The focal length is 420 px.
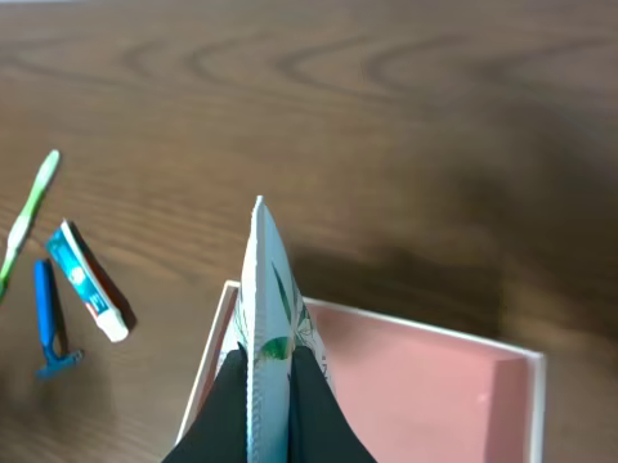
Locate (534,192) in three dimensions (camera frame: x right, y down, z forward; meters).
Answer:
(0.184, -0.032, 0.359)

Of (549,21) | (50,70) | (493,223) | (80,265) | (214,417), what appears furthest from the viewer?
(50,70)

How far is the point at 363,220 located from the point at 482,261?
100mm

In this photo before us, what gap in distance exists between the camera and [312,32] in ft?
1.463

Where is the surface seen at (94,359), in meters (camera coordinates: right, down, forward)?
(-0.195, 0.117, 0.363)

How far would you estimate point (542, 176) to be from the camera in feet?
1.187

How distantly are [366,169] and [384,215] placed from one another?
0.048m

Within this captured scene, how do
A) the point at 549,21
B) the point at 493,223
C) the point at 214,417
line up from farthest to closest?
the point at 549,21
the point at 493,223
the point at 214,417

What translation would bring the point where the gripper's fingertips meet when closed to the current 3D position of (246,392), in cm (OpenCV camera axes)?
(-0.2, -0.7, -2.3)

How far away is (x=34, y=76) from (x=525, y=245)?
0.574 metres

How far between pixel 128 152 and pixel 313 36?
0.233 metres

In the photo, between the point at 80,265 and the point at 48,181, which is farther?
the point at 48,181

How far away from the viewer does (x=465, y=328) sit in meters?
0.332

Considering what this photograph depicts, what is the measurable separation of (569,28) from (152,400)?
50.1cm

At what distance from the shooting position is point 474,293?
339 mm

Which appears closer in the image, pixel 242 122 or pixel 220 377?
pixel 220 377

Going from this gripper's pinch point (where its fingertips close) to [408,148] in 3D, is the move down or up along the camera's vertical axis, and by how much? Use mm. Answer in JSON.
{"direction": "up", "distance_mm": 110}

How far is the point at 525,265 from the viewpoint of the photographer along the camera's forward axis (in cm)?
34.1

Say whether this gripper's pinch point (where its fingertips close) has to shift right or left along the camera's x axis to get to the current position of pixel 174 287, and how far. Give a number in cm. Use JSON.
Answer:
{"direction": "left", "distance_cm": 11.5}

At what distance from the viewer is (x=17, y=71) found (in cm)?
49.9

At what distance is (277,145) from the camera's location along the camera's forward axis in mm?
408

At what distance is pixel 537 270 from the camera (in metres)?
0.338

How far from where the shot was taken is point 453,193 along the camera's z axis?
0.368 m

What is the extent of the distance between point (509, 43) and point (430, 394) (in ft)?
1.070

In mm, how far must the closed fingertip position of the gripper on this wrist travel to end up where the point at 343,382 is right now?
251

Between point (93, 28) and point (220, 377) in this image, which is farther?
point (93, 28)

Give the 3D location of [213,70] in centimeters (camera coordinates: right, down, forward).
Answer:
(-10.6, -17.8, 45.1)
